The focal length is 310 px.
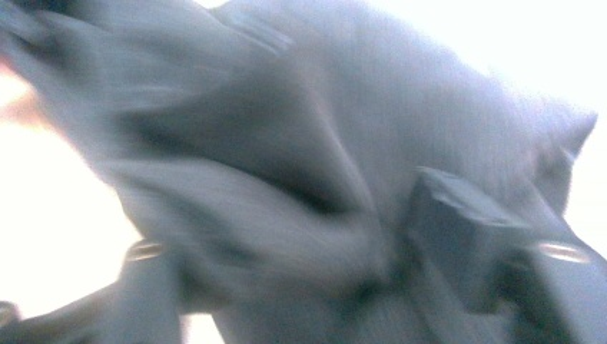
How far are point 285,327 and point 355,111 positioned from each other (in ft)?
0.328

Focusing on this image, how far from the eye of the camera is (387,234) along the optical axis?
0.123 m

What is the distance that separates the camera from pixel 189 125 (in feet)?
0.458

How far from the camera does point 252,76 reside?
0.132 metres

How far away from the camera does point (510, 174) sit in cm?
14.5

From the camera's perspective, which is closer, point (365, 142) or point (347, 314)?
point (347, 314)

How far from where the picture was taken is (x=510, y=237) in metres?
0.067

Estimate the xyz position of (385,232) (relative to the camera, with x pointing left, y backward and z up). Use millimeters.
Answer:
(-33, -123, -24)

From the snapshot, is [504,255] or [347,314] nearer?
[504,255]

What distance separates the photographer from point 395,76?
16.0cm

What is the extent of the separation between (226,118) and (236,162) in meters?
0.020

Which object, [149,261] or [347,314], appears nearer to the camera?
[149,261]

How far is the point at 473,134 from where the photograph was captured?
146 millimetres

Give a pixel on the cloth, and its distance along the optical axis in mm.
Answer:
(287, 144), 133 mm

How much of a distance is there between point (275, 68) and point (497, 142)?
110 mm

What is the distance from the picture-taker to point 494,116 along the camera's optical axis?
15.3 centimetres

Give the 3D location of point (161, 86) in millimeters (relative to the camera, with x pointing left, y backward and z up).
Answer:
(69, -150, 41)

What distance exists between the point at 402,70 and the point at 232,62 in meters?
0.086
